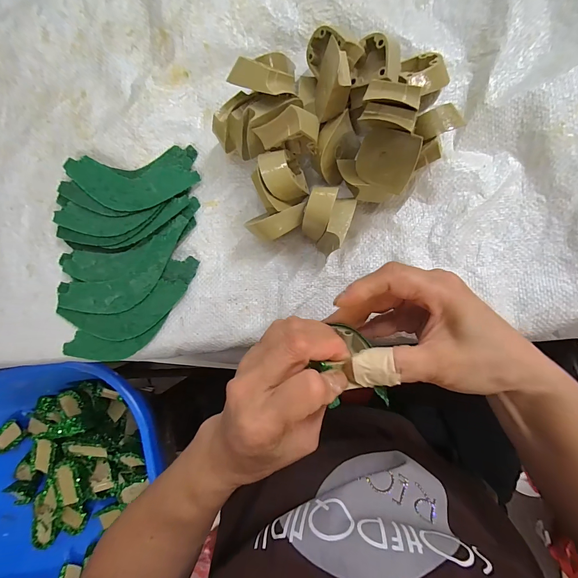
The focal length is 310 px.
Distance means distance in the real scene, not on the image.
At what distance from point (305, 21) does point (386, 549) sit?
1.465 ft

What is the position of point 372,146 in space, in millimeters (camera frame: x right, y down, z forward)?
(67, -115, 249)

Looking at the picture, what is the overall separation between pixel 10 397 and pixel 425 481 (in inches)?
29.76

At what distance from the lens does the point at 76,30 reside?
0.338 meters

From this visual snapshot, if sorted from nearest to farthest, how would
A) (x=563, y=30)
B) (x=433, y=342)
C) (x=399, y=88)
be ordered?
(x=433, y=342) → (x=399, y=88) → (x=563, y=30)

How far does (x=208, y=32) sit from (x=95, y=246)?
0.795ft

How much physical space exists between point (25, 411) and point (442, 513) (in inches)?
27.08

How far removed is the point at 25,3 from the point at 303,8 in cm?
31.0

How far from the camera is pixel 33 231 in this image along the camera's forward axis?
0.328 m

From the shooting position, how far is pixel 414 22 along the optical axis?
0.301m

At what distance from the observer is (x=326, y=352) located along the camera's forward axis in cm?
17.9

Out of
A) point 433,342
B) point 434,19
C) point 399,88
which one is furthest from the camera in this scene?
point 434,19

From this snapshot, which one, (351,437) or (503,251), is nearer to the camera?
(503,251)

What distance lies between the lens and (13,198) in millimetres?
331

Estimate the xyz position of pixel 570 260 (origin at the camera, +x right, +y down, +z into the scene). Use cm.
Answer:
(23.5, -2.4, 25.9)

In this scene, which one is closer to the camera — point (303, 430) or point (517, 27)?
point (303, 430)

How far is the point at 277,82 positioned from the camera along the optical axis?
0.236m

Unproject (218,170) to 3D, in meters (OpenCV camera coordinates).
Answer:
(-0.070, -0.118, 0.309)

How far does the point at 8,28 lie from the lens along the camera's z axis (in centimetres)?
33.8

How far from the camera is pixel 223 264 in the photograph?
30.0 cm

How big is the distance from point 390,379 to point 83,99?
0.409 metres

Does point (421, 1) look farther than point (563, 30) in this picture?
Yes

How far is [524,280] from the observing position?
0.268m
